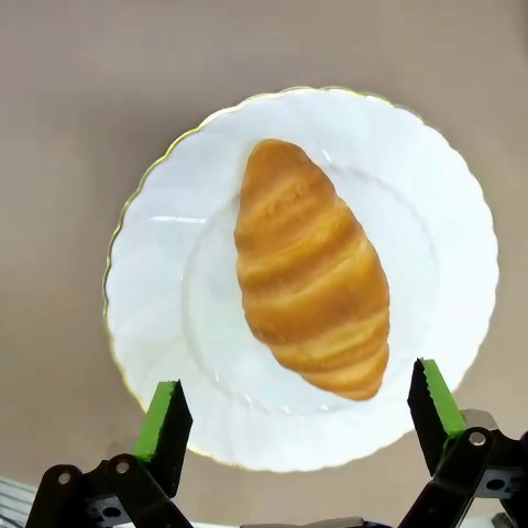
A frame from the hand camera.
Is the width of the croissant above 4 cm?
Answer:
yes
I want to know how far the croissant seen at column 310, row 279 is from the plate seen at column 149, row 275. Measure in centimetres. Roughly is fine. Just the number.
Answer:
8
